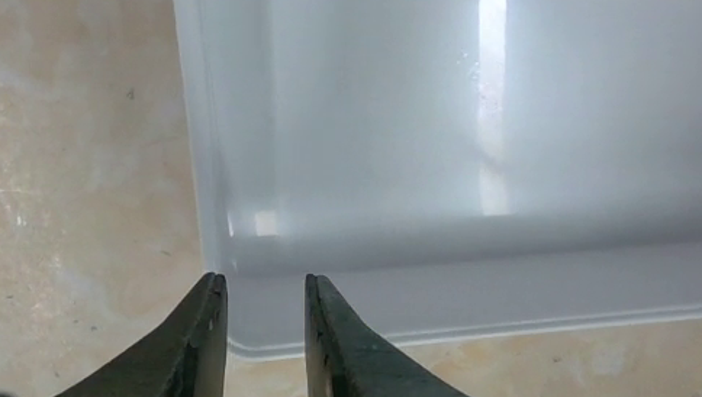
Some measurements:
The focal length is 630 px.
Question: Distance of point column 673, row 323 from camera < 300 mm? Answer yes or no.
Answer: yes

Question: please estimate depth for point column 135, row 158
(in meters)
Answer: About 0.184 m from the camera.

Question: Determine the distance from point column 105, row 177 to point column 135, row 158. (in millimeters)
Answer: Around 11 mm.

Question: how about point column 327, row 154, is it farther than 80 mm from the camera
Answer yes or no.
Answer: yes

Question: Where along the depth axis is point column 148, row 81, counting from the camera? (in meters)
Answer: 0.177 m.

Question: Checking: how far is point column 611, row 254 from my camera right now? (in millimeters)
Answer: 217 mm.

